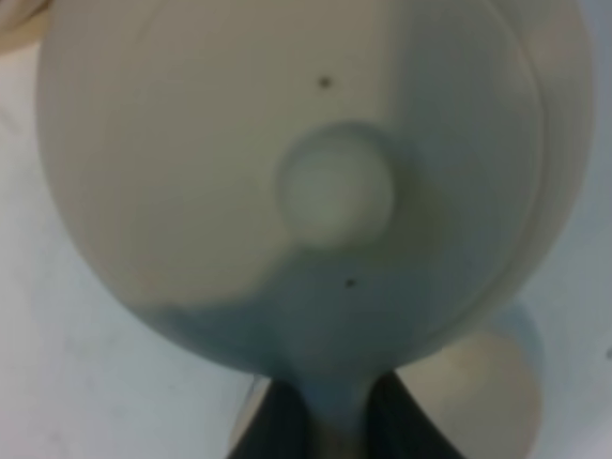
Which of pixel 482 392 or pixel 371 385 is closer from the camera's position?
pixel 371 385

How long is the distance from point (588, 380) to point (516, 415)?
0.108 feet

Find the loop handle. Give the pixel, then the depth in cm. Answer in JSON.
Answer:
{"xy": [336, 452], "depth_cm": 10.8}

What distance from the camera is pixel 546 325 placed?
9.36 inches

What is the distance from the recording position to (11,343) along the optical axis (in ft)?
0.643

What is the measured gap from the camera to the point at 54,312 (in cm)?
19.5

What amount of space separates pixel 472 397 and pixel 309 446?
0.151 metres

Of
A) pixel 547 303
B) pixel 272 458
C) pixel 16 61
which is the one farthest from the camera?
pixel 547 303

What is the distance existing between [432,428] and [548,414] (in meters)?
0.187

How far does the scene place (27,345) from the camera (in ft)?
0.647

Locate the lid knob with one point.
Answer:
(336, 189)

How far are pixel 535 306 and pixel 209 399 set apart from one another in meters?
0.119

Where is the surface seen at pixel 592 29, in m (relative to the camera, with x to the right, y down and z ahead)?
(0.084, -0.059, 0.193)

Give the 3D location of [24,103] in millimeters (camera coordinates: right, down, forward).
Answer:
(-74, -33, 172)

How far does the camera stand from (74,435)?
0.214 m

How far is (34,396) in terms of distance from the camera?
0.672 feet

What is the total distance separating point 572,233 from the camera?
0.731ft

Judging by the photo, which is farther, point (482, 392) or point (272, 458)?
point (482, 392)

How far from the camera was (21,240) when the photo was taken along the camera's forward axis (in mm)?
185
